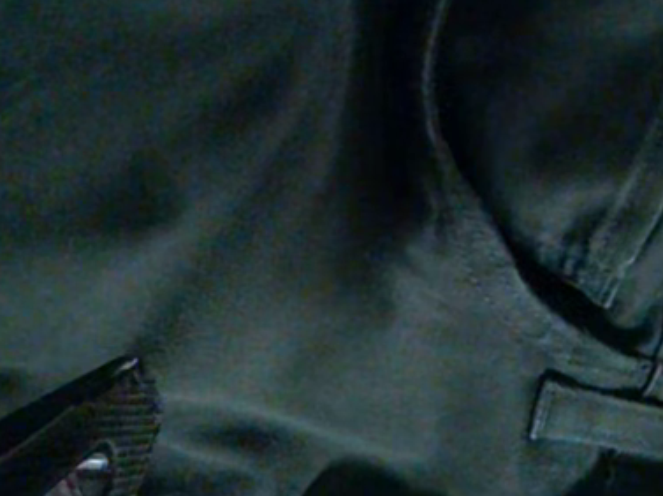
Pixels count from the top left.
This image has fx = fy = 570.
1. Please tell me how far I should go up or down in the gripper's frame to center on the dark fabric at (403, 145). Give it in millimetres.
You'd move 22 millimetres up.
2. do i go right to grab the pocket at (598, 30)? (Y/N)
Y
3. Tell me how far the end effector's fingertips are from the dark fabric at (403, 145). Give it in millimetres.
60 millimetres in a straight line.
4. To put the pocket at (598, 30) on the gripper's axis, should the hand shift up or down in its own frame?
Go up.
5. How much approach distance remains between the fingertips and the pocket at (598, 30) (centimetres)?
5.7 centimetres or so.
